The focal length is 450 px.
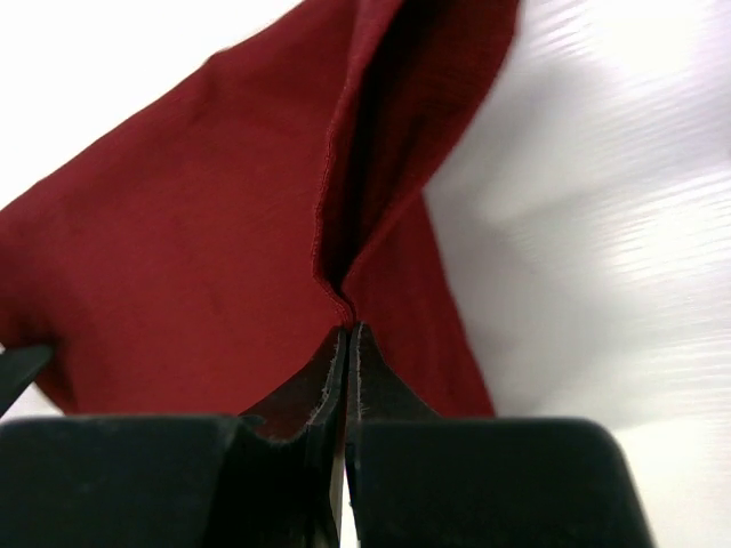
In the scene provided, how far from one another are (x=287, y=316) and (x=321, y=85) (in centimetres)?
12.7

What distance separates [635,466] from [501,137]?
0.585 feet

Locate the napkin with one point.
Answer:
(193, 250)

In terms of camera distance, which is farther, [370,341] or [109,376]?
[109,376]

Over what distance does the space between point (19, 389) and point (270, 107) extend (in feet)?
0.896

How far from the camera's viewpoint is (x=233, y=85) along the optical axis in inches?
8.78

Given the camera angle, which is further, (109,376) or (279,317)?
(109,376)

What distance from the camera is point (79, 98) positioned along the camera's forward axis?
0.888 ft

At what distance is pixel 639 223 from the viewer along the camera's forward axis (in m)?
0.186

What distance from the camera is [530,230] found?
0.670 feet

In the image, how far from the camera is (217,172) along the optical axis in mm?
247

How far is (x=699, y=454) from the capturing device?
21.3 cm

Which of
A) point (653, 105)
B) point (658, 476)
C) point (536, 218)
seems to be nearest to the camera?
point (653, 105)

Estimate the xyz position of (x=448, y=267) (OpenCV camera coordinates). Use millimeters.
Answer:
(40, -5, 227)

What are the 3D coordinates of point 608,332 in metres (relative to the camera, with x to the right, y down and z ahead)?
(0.111, 0.026, 0.208)

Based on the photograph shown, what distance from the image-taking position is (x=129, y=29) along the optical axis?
238 mm

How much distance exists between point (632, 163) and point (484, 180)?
58 millimetres

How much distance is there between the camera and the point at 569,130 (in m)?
0.183
